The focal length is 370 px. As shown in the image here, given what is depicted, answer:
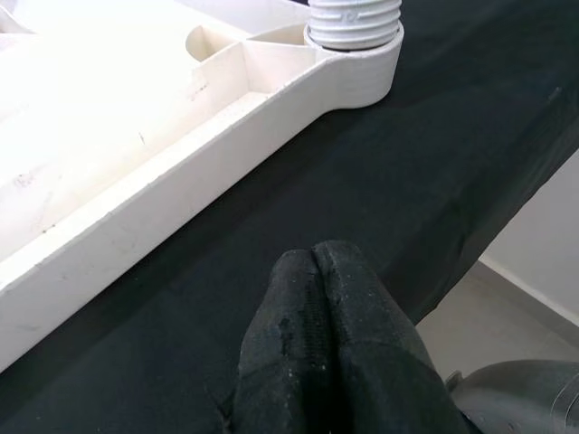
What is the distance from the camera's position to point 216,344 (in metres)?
0.160

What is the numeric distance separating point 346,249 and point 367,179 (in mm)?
129

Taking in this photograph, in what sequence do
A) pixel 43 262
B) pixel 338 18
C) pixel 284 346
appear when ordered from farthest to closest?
1. pixel 338 18
2. pixel 43 262
3. pixel 284 346

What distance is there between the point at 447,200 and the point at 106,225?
6.59 inches

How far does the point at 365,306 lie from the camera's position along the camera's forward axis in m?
0.067

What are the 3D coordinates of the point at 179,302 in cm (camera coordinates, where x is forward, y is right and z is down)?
(17.3, -5.2, 4.1)

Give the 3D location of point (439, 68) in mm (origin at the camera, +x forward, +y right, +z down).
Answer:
(264, 106, -106)

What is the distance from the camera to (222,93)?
0.250m

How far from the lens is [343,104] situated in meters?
0.240

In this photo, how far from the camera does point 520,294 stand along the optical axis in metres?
0.909

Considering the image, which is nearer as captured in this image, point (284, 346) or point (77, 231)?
point (284, 346)

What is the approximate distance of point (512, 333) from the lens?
85.9 cm

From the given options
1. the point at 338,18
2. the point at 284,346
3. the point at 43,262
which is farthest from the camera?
the point at 338,18

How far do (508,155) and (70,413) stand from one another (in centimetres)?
25.5

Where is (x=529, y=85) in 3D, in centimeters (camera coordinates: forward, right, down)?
(24.7, 16.0, -8.7)

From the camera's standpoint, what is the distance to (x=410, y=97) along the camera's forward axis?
0.810 feet

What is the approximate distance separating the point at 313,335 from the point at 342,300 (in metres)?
0.010

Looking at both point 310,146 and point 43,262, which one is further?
point 310,146

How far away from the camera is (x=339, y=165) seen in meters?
0.216

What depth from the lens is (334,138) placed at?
0.229 m

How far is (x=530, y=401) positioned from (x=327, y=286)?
0.310 meters

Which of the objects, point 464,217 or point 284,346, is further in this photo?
point 464,217

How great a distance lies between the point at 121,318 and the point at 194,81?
0.481ft
